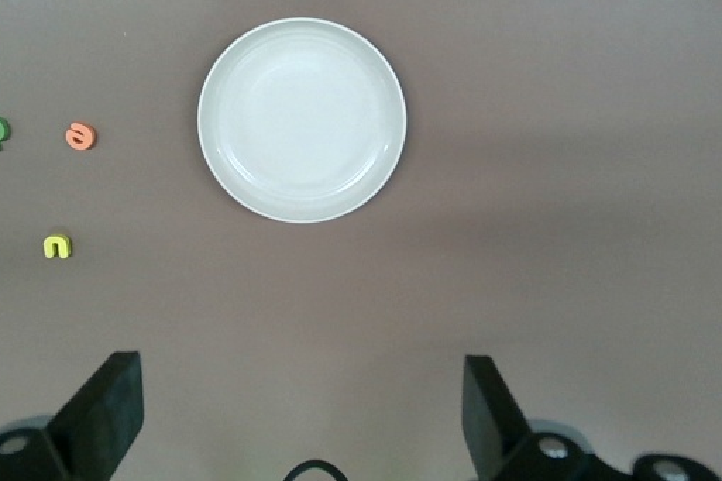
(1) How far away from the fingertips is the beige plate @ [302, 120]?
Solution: approximately 39.4 cm
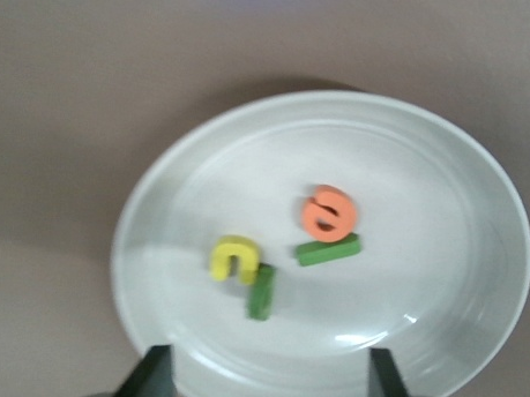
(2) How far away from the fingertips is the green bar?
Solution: approximately 7.4 cm
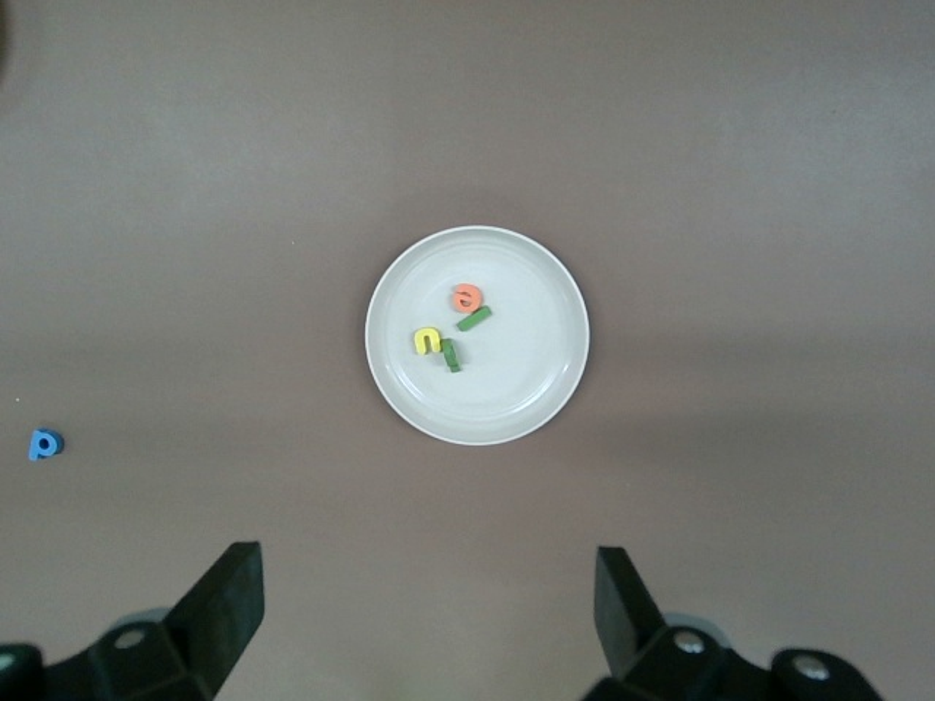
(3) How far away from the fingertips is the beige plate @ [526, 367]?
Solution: approximately 37.1 cm
